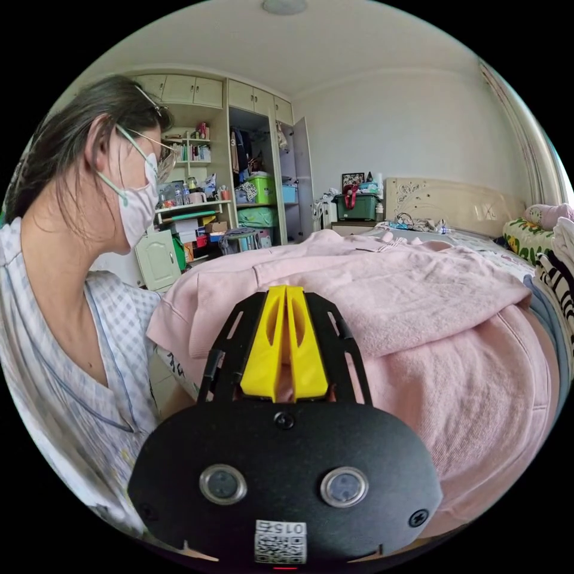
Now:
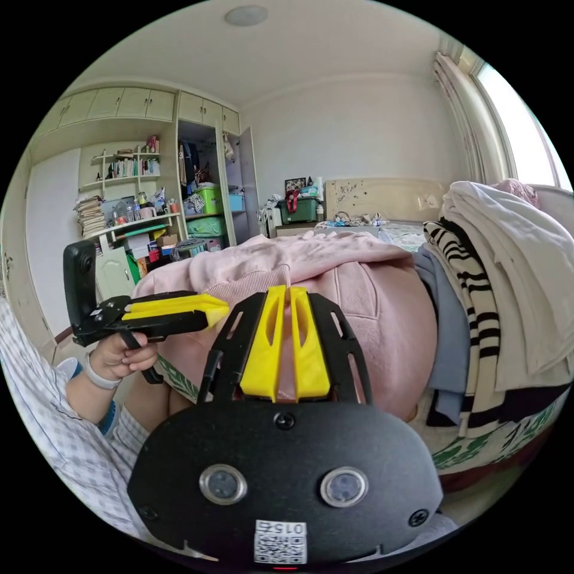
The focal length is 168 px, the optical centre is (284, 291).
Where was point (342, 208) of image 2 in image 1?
[404, 209]
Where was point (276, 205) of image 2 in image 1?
[333, 200]
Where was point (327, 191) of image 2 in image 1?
[388, 189]
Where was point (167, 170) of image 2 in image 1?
[218, 157]
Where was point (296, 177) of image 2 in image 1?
[354, 171]
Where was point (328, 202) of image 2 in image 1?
[388, 202]
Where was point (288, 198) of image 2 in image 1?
[346, 193]
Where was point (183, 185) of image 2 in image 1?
[235, 173]
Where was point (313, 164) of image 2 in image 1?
[371, 160]
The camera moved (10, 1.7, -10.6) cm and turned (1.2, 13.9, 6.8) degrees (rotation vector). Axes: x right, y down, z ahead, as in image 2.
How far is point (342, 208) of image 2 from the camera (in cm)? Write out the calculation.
In image 1: (404, 209)
Lens distortion: too large to triangulate
Estimated depth ≈ 187.4 cm
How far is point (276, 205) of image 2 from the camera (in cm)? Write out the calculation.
In image 1: (333, 200)
Lens distortion: too large to triangulate
Estimated depth ≈ 199.3 cm
